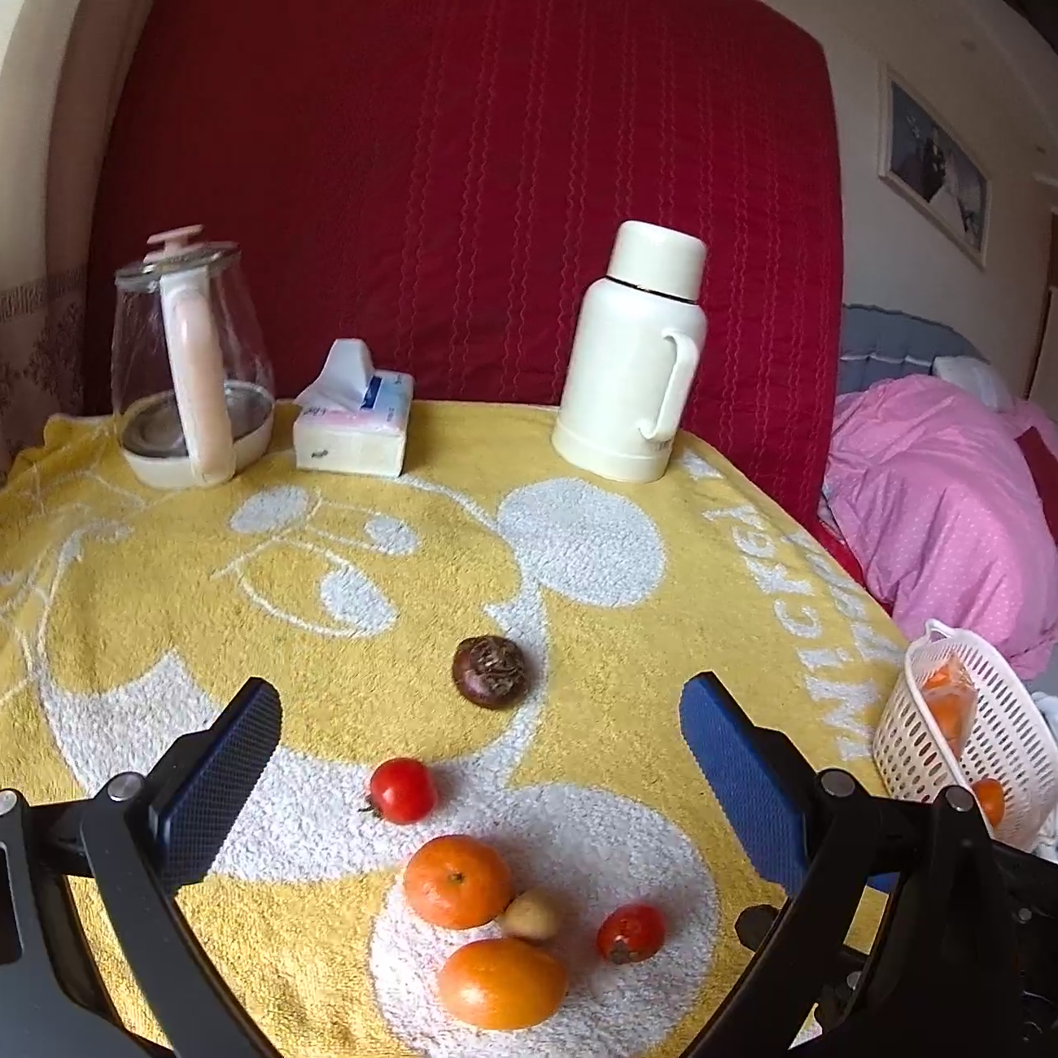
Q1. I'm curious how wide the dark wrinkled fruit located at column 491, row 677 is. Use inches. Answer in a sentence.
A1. The width of the dark wrinkled fruit located at column 491, row 677 is 1.5 in.

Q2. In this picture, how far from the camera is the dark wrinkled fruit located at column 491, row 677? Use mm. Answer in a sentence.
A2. The dark wrinkled fruit located at column 491, row 677 has a depth from the camera of 242 mm.

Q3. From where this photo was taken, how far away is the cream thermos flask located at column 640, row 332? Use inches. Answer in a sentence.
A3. The camera is separated from the cream thermos flask located at column 640, row 332 by 15.6 in.

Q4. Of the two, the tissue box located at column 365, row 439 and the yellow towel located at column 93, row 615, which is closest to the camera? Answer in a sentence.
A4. For the tissue box located at column 365, row 439 versus the yellow towel located at column 93, row 615, closer to the camera is the yellow towel.

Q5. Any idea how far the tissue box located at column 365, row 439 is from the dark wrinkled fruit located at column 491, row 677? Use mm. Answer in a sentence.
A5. The direct distance between the tissue box located at column 365, row 439 and the dark wrinkled fruit located at column 491, row 677 works out to 237 mm.

